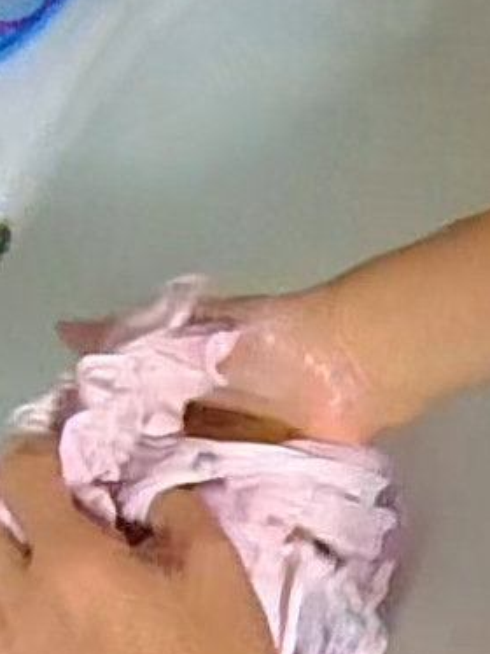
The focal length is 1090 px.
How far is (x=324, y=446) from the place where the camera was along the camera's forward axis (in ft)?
1.364

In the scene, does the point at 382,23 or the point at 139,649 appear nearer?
the point at 139,649

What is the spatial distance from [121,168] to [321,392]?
0.307 m

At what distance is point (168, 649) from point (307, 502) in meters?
0.094

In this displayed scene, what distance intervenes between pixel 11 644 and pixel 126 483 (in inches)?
2.70

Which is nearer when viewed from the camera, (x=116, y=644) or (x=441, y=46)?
(x=116, y=644)

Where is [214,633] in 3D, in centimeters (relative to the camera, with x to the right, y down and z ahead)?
(-1.0, 9.9, 35.6)

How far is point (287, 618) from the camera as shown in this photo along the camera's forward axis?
0.409 meters

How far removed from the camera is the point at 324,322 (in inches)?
16.01

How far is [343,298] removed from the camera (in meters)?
0.408

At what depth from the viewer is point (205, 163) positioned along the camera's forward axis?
0.691m

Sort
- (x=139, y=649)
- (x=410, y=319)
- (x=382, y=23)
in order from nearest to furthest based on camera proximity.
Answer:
(x=139, y=649), (x=410, y=319), (x=382, y=23)

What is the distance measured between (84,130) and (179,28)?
84mm

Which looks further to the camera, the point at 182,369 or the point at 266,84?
the point at 266,84

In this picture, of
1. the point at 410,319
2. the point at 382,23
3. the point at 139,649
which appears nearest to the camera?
the point at 139,649

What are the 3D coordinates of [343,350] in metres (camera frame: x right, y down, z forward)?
(0.037, 0.009, 0.403)

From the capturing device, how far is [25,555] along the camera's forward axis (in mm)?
377

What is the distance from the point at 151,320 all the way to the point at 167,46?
0.984 feet

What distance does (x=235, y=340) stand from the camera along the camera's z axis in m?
0.407

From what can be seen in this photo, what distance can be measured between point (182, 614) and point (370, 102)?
0.430m

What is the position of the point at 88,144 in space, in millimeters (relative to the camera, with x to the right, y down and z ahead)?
(-95, -112, 666)

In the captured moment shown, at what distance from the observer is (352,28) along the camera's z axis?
0.684 meters

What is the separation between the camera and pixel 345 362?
405mm
